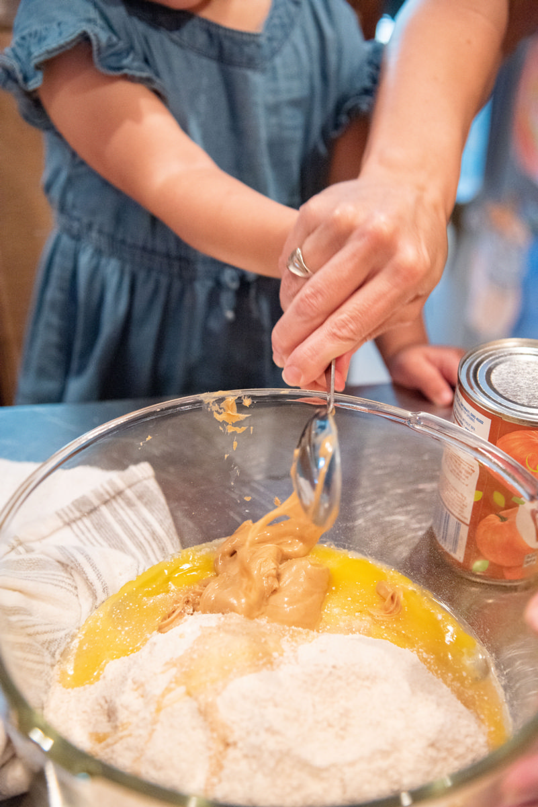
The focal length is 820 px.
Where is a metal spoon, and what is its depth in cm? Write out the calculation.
Position in the image: (319, 463)
Edge pixels: (316, 524), (334, 359)
Size in pixels = √((334 - 316)² + (524 - 359)²) = 166 px
Actual size ≈ 8.0 cm
Depth = focal length · actual size / size in pixels = 820 · 8.0 / 166 = 39.5 cm
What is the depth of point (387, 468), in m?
0.53
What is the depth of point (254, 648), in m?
0.38
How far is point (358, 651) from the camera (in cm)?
38.9
